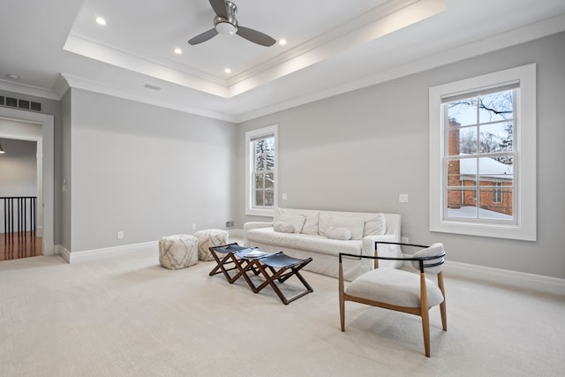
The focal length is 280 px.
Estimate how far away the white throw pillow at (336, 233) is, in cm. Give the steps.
Opposite edges: (325, 232), (351, 234)
Actual size ≈ 38.3 cm
Size in the image = √((351 − 325)² + (234 − 232)²) = 26 px
Distance = focal length × actual size / size in the image = 280 × 38.3 / 26 = 412.5 cm
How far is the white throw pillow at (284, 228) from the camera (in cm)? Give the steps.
Opposite edges: (272, 226), (294, 228)
Actual size ≈ 36.7 cm
Size in the image = √((294 − 272)² + (228 − 226)²) = 22 px
Distance = focal length × actual size / size in the image = 280 × 36.7 / 22 = 467.1 cm
